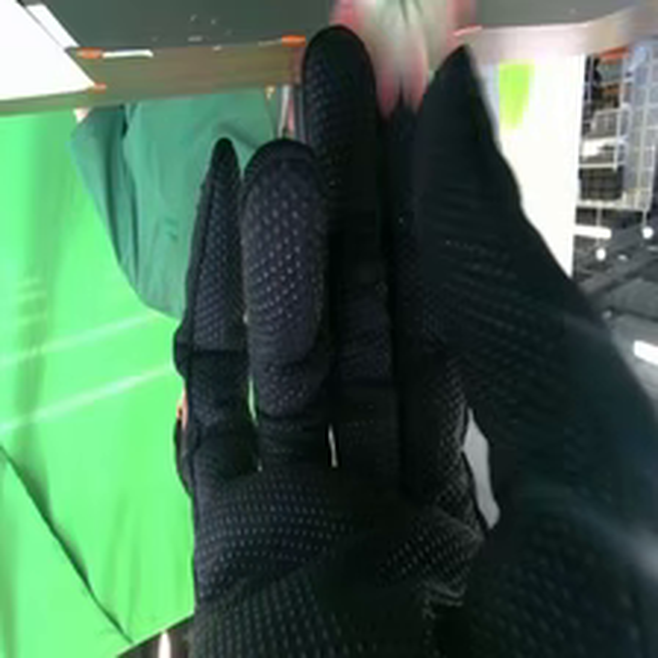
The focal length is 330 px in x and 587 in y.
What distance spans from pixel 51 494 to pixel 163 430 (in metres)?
0.304

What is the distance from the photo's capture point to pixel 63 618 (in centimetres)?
102.2

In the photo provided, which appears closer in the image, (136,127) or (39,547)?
(136,127)

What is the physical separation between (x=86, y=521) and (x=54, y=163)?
0.605 meters

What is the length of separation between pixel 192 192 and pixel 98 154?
18.8cm

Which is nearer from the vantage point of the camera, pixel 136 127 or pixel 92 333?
pixel 136 127

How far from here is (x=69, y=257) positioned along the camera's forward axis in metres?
0.929

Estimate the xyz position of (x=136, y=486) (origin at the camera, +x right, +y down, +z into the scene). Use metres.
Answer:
(-0.650, 0.299, 1.093)

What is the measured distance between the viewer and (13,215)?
2.821 feet

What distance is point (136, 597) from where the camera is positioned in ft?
3.733

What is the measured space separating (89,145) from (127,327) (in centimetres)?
48.8

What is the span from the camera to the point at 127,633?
1.138 meters

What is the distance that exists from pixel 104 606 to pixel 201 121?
40.19 inches

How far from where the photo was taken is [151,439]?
1099mm

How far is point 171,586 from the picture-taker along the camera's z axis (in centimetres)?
119.8

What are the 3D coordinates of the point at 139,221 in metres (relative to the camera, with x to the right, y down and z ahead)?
(-0.375, -0.114, 0.641)

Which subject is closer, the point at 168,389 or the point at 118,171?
the point at 118,171

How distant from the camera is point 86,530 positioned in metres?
1.026

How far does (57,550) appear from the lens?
0.988 m

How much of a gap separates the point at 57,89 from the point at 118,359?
37.68 inches

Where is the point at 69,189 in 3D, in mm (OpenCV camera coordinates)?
(-732, -214, 913)
